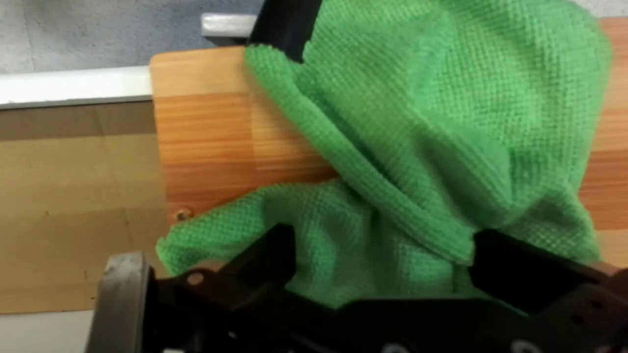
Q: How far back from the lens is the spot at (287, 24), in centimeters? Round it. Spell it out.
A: Thirteen centimetres
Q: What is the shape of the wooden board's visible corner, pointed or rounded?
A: Slightly rounded
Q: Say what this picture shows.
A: A gripper is close to a crumpled green cloth lying on a striped wooden board.
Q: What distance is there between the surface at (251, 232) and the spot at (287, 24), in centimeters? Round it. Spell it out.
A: Eight centimetres
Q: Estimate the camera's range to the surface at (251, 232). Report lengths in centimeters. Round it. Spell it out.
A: Fourteen centimetres
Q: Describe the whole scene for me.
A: A crumpled, textured green cloth lies over a wooden board with light and reddish-brown stripes. Black gripper fingers reach in from the bottom, and a brown surface with a white edge is on the left. A grey surface shows along the top, with a black and silver object partly in view by the cloth.
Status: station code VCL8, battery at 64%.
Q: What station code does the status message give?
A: VCL8
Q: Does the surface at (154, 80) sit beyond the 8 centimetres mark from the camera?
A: Yes
